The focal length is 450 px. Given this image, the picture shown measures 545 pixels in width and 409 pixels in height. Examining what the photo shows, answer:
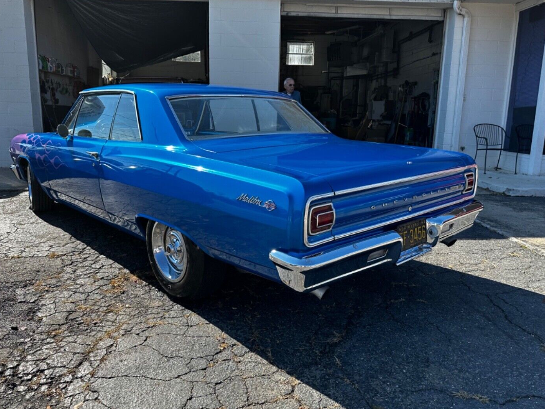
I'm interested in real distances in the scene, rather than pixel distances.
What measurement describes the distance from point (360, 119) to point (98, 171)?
506 inches

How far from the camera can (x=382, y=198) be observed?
2.76 meters

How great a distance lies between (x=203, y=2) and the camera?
963 cm

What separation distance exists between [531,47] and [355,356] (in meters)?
8.50

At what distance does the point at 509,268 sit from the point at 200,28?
978 cm

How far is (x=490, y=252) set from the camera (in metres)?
4.53

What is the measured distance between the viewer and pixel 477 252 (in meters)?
4.53

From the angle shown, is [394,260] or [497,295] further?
[497,295]

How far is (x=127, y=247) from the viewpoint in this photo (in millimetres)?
4323

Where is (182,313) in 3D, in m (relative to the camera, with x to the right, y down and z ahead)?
(-0.62, 0.75, 3.08)

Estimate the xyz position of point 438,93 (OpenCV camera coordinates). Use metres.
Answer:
(3.49, -2.33, 9.57)

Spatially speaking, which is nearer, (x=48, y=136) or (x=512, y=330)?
(x=512, y=330)

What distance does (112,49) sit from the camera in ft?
41.7

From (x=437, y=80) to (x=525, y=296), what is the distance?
28.0ft

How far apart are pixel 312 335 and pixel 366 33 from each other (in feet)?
47.6

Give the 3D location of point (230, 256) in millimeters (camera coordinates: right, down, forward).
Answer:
(-249, 306, 2663)

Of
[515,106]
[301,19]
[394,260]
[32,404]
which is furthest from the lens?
[301,19]

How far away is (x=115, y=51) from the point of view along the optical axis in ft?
41.9

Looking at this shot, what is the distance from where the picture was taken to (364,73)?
15251 mm

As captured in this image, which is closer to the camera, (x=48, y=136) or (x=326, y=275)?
(x=326, y=275)

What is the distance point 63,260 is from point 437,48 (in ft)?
34.4

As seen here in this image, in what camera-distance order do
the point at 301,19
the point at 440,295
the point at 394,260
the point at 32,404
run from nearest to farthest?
the point at 32,404 < the point at 394,260 < the point at 440,295 < the point at 301,19

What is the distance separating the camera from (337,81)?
17.0 meters
